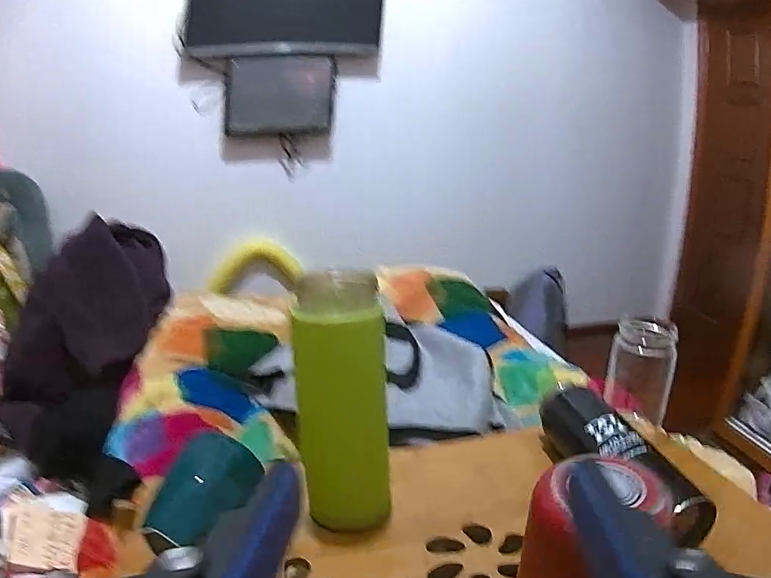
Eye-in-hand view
If the camera were level and pointing due north, would the teal mug be toward the west or east? west
Which would survive longer if the image were gradually cropped from the right: the tall green bottle at pixel (340, 403) or the teal mug? the teal mug
